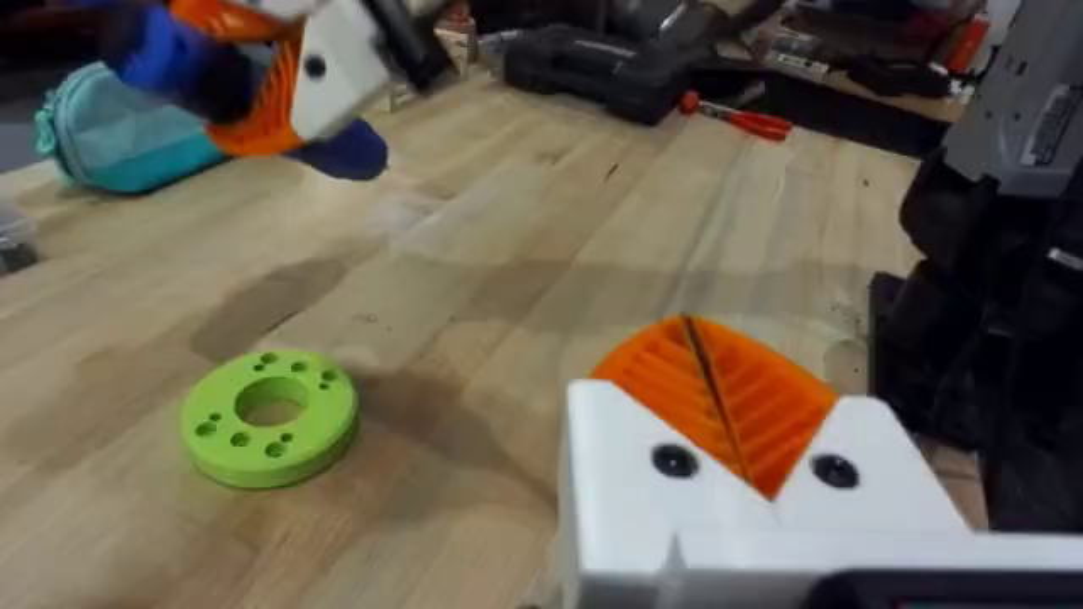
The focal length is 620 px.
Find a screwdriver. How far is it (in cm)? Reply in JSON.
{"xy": [765, 126], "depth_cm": 85.7}
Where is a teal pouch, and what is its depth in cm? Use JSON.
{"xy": [126, 142], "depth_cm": 50.8}
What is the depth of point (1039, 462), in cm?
38.7
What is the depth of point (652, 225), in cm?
60.2
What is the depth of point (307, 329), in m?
0.419
